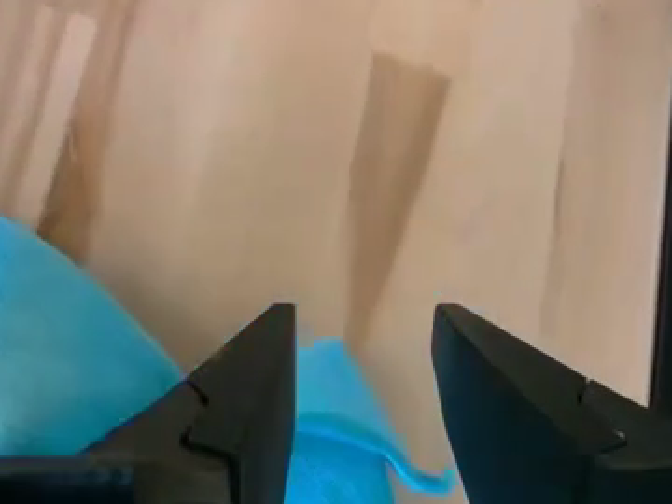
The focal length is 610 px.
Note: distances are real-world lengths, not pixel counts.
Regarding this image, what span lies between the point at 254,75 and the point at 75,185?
0.230 feet

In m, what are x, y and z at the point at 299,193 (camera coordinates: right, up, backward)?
(-0.013, 0.020, -0.207)

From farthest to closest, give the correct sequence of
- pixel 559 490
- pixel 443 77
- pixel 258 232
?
pixel 443 77 → pixel 258 232 → pixel 559 490

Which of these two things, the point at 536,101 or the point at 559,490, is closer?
the point at 559,490

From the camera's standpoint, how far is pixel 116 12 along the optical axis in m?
0.195

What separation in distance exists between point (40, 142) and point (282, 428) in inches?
5.62

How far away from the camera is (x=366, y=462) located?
187 mm

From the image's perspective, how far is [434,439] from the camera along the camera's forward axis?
8.31 inches

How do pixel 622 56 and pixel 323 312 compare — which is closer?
pixel 323 312

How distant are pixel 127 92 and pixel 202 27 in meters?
0.035

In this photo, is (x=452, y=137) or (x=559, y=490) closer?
(x=559, y=490)

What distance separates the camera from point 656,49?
260 millimetres

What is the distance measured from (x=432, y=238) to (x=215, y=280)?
79 mm

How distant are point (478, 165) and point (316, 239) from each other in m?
0.070

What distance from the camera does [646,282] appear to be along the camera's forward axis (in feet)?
0.801

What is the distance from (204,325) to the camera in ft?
0.633

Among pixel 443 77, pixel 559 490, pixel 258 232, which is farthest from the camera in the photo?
pixel 443 77

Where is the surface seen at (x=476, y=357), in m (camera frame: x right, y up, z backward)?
(0.019, -0.015, -0.085)

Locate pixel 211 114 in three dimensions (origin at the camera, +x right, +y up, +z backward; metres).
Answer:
(-0.042, 0.046, -0.201)

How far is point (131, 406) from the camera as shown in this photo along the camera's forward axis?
0.138 m

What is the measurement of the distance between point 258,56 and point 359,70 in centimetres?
3.7

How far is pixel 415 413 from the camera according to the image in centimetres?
21.0

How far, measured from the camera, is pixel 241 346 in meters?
0.086
